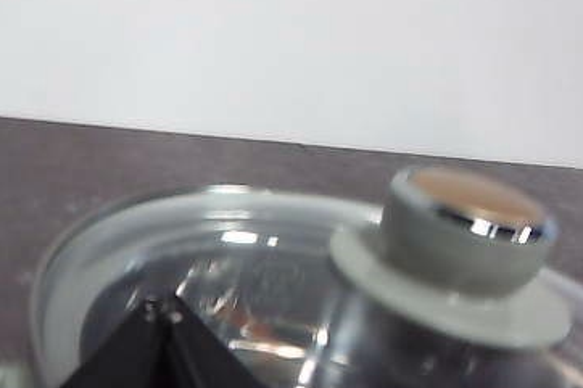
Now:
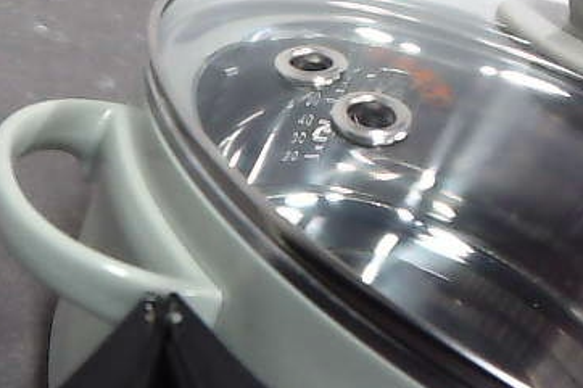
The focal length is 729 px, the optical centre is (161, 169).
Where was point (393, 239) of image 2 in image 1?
out of view
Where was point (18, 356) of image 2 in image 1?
out of view
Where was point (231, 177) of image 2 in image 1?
out of view
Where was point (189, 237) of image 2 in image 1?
out of view
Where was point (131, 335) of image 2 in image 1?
on the gripper
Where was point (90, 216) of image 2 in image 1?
out of view
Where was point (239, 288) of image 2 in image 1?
out of view
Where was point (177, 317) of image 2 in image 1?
on the gripper
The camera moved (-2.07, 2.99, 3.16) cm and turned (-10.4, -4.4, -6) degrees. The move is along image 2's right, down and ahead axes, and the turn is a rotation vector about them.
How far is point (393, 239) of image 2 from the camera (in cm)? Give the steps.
In image 1: out of view, so can't triangulate
Estimated depth ≈ 30.4 cm
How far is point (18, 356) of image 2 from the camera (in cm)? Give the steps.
In image 1: out of view, so can't triangulate
Estimated depth ≈ 27.4 cm
